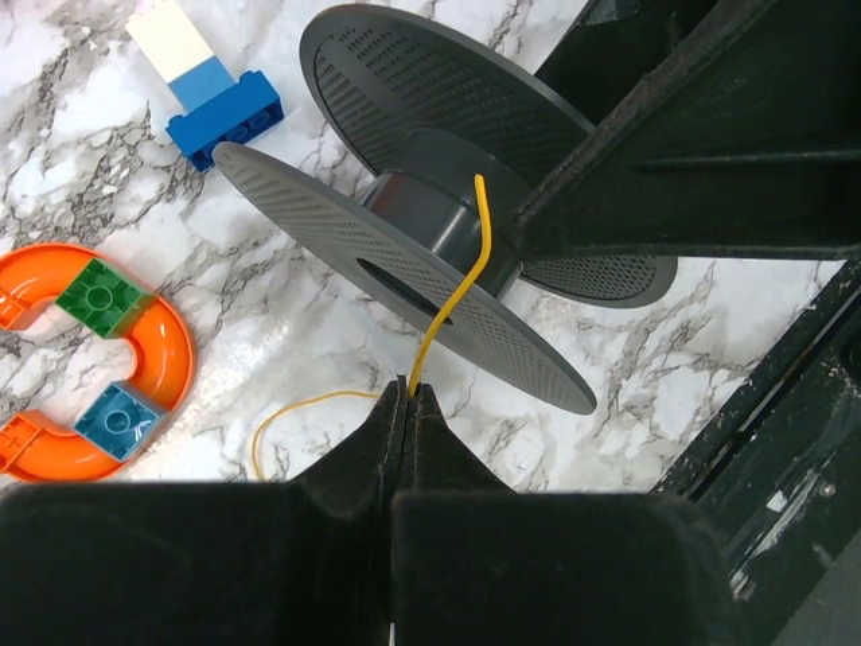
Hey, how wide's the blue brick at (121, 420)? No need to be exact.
To fit around the blue brick at (121, 420), the fingers should spread 0.03 meters.
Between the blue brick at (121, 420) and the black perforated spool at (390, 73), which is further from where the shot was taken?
Ranking the black perforated spool at (390, 73) and the blue brick at (121, 420) by depth, the farther comes out as the blue brick.
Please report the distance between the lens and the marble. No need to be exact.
The z-distance from the camera to the marble is 0.31 meters.
